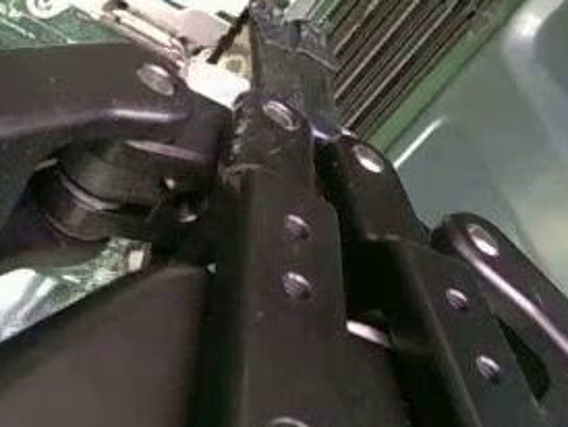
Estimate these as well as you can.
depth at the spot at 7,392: 6 centimeters
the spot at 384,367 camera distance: 9 centimeters
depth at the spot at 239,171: 10 centimeters
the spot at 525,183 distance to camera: 22 centimeters
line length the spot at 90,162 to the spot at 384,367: 4 centimeters
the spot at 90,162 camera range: 10 centimeters
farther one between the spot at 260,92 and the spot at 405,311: the spot at 260,92
